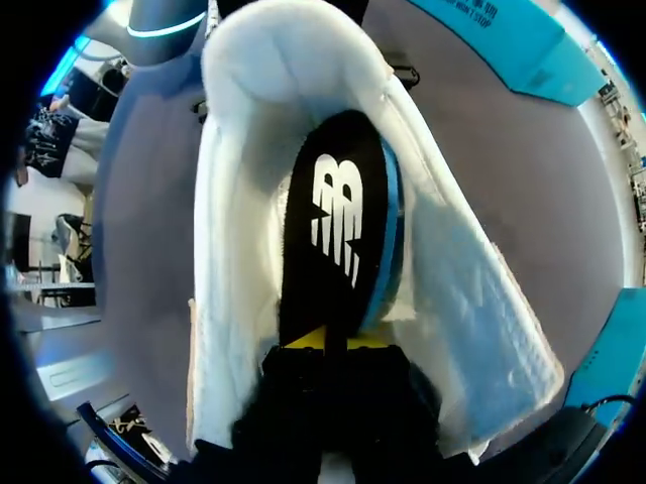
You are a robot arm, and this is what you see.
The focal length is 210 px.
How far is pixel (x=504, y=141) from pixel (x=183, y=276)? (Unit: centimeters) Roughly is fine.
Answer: 31 centimeters
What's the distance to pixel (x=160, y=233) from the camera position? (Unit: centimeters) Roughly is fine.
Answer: 15 centimeters
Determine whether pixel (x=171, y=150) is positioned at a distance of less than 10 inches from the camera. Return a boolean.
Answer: true
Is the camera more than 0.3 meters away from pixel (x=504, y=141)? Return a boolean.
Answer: false
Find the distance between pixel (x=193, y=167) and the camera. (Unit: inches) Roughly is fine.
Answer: 6 inches
